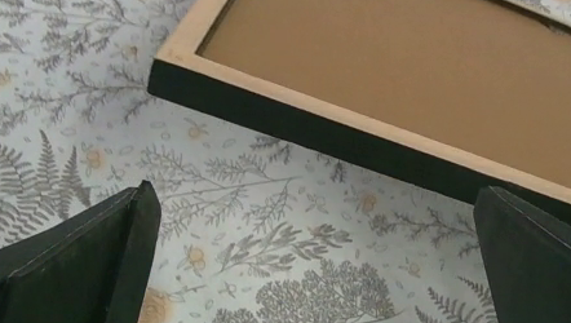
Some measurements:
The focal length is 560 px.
How far is it from the spot at [119, 113] over to the spot at [411, 92]? Answer in inches. Answer in JSON.
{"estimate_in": 9.6}
Give me the depth of the spot at [251, 150]. Answer in inches. Answer in JSON.
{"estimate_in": 18.1}
Quick check: how far is the spot at [340, 138] from the spot at [299, 240]? Answer in inches. Answer in JSON.
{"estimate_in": 8.2}
how much further is the spot at [35, 75] than the spot at [411, 92] from the cam
Answer in inches. Answer in JSON.
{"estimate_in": 5.0}
In this picture, how far from the camera is the spot at [340, 138]? Answer in inches. Answer in JSON.
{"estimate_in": 9.9}
